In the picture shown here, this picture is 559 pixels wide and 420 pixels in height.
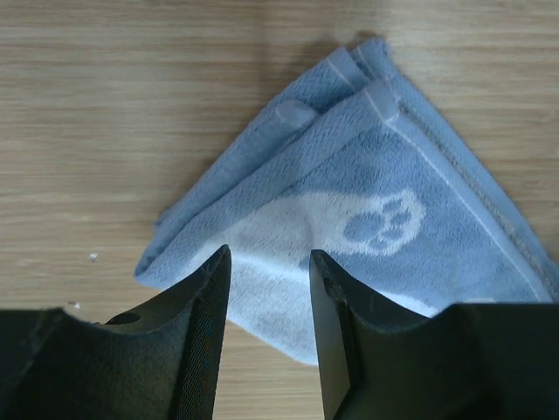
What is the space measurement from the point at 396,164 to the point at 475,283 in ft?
0.306

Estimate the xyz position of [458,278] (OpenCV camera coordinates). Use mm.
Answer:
(93, 34, 176)

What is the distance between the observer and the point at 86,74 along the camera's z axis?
119 millimetres

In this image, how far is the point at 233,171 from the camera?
13.3 centimetres

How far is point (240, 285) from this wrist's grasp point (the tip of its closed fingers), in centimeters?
3.5

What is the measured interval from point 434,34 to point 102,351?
0.128 metres

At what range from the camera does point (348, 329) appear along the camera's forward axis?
7.4 centimetres

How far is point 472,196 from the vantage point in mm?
145

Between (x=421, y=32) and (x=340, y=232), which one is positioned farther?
(x=340, y=232)

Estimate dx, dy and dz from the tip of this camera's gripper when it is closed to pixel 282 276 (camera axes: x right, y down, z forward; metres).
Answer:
(0.004, 0.014, 0.020)

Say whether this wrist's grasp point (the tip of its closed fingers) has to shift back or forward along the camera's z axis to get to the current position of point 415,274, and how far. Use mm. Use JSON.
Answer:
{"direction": "forward", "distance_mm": 24}

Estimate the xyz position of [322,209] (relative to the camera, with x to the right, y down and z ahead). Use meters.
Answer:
(0.018, -0.001, 0.146)

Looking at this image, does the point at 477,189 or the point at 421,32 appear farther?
the point at 477,189

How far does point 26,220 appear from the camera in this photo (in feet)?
0.533

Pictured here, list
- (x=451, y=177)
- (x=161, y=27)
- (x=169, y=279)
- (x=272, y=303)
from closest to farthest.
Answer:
(x=161, y=27)
(x=451, y=177)
(x=169, y=279)
(x=272, y=303)

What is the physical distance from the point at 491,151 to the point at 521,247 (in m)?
0.055

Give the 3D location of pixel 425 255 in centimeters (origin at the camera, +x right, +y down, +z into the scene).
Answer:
(7.0, 2.1, 16.5)

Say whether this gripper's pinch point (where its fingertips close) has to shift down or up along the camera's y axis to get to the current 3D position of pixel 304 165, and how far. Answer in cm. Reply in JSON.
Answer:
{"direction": "up", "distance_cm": 3.6}

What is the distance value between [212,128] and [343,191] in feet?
0.190

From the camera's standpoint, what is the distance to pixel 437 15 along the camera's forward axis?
0.110m

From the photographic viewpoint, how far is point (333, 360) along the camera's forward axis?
0.294ft

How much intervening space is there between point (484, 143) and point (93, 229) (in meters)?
0.183

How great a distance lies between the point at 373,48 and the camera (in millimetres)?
111

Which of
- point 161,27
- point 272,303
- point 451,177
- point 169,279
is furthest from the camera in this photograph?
point 272,303

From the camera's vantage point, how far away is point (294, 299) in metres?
0.182

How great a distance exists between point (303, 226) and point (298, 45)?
72 mm

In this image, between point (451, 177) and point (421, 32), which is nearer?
point (421, 32)
